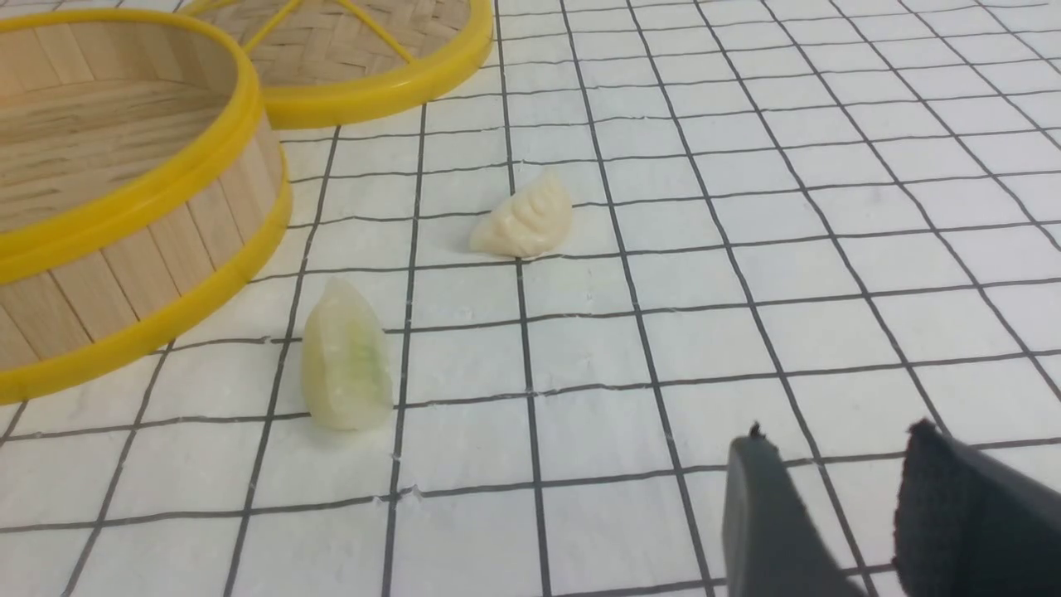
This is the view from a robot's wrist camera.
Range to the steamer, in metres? About 0.28 m from the camera.
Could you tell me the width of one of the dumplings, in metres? Something like 0.03 m.
